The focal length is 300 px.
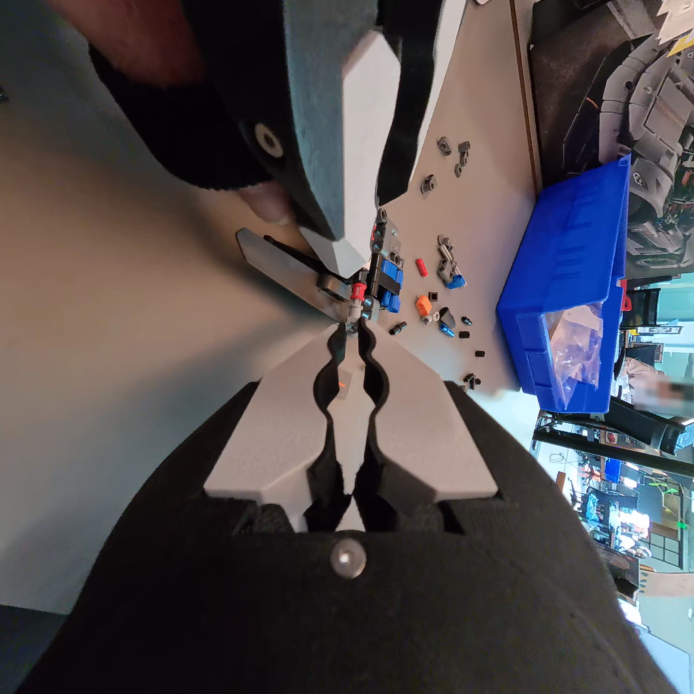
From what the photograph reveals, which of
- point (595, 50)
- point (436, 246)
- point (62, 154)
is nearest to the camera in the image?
point (62, 154)

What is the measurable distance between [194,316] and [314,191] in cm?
8.3

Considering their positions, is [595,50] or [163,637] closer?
[163,637]

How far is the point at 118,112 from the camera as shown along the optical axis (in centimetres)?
10.0

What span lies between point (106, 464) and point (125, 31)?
11.5 centimetres

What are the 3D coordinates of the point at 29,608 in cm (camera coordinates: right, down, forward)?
(-9.6, 7.9, 9.1)

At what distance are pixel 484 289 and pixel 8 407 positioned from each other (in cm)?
36.1

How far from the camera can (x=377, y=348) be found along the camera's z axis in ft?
0.358

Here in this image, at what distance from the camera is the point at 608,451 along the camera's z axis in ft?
3.848

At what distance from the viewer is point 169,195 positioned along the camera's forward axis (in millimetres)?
112

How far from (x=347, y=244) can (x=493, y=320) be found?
1.039 feet

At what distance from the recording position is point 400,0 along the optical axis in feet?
0.246

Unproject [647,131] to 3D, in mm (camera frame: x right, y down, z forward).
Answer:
(384, -275, 381)

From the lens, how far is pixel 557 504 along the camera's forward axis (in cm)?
6.1

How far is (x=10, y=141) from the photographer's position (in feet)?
0.277

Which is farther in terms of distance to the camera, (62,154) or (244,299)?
(244,299)

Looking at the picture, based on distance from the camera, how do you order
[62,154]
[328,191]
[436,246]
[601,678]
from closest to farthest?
1. [601,678]
2. [328,191]
3. [62,154]
4. [436,246]

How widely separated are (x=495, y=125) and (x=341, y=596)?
0.425m

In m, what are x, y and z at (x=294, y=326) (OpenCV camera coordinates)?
(-0.027, -0.010, 0.155)

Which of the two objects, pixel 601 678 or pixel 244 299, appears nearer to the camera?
pixel 601 678

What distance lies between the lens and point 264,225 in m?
0.140

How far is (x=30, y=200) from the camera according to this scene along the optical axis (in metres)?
0.088

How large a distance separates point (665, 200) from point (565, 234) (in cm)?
19.7
